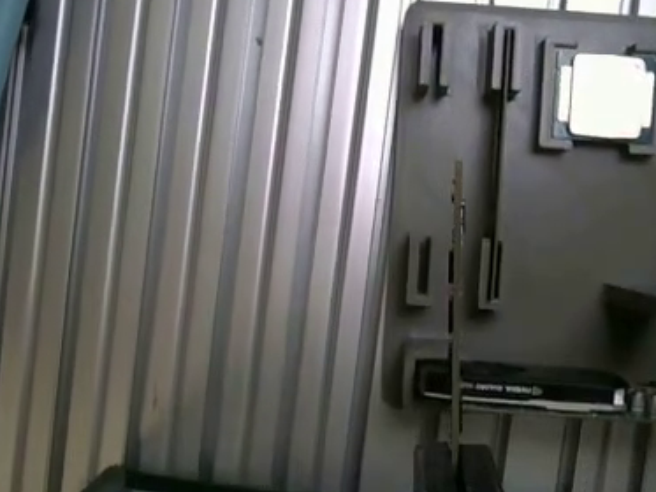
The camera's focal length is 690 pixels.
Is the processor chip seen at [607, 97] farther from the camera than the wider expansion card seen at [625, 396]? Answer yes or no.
yes
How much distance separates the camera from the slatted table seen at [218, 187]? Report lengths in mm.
around 376 mm
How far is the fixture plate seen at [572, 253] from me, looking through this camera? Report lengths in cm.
around 35.7 cm
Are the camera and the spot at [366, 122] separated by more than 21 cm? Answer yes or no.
yes
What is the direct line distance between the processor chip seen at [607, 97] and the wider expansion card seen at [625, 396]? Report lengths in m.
around 0.153 m
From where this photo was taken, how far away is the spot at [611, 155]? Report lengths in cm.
around 35.6 cm
